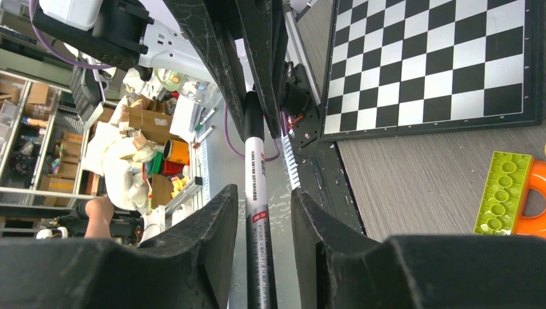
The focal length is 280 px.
Does reaching the lime-green studded brick at (x=505, y=189) mean moving the hand left or right?
a. left
b. right
=> b
Exercise: find the lateral displacement from the fingertips to the chequered board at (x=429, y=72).
a. 0.233 meters to the left
b. 0.233 meters to the right
=> b
Along the approach direction, how far must the gripper still advance to reach the lime-green studded brick at (x=505, y=189)?
a. 0.082 meters
b. 0.137 meters
c. 0.030 meters
d. 0.050 meters
=> a
